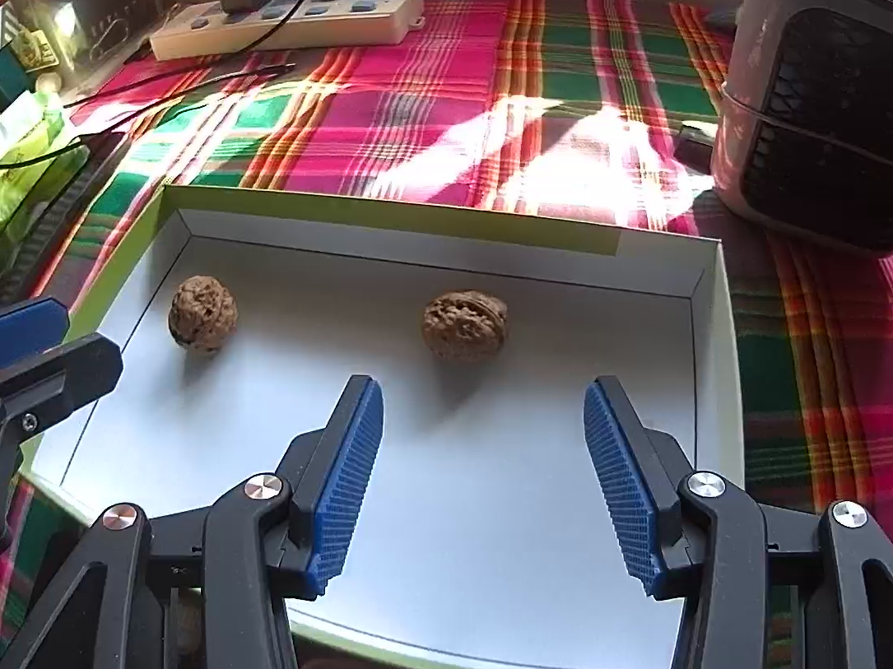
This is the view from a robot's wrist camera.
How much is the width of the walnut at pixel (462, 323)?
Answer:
0.028 metres
